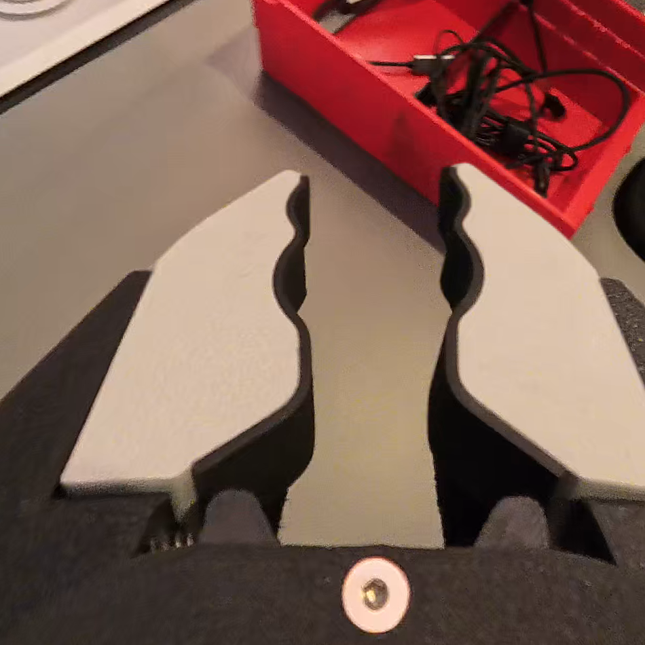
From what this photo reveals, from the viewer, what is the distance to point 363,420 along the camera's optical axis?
38.3cm

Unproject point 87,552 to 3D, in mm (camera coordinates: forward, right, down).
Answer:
(64, -23, 22)

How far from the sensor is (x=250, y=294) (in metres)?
0.091

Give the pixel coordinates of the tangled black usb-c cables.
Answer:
[506,109]

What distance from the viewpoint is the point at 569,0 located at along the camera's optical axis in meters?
0.396

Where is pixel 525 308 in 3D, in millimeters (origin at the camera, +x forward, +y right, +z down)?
(85, 32, -3)

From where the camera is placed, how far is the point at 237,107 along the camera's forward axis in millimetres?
425

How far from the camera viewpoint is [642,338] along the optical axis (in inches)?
3.11

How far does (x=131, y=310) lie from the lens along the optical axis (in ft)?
0.295

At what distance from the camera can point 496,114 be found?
42.0 centimetres

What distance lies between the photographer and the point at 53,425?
75mm

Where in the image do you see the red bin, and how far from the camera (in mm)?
(337, 67), 354 mm
